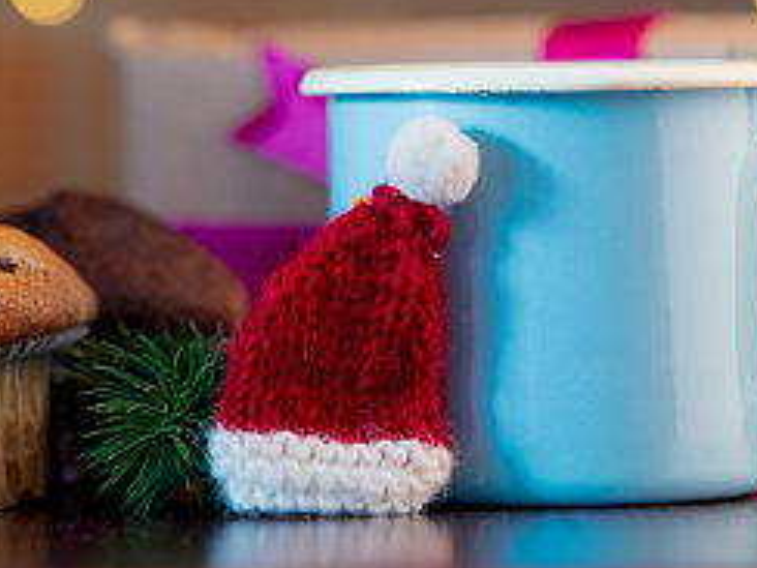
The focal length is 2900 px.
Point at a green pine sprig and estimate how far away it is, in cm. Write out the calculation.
Location: (147, 411)
Opposite edges: (141, 513), (150, 333)
Span in pixels = √((150 − 141)² + (513 − 333)²) = 180 px
Real span ≈ 3.3 cm
Depth = focal length × real span / span in pixels = 2900 × 3.3 / 180 = 53.2 cm
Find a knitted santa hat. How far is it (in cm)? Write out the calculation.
Location: (352, 352)
Opposite edges: (290, 510), (442, 119)
Span in pixels = √((442 − 290)² + (510 − 119)²) = 420 px
Real span ≈ 7.2 cm
Depth = focal length × real span / span in pixels = 2900 × 7.2 / 420 = 49.7 cm
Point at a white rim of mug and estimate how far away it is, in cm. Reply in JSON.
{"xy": [544, 79], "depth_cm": 50.5}
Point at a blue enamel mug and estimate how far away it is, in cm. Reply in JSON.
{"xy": [622, 271], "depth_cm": 50.5}
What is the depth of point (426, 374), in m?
0.499
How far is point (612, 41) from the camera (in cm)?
58.0
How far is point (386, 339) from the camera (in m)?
0.499
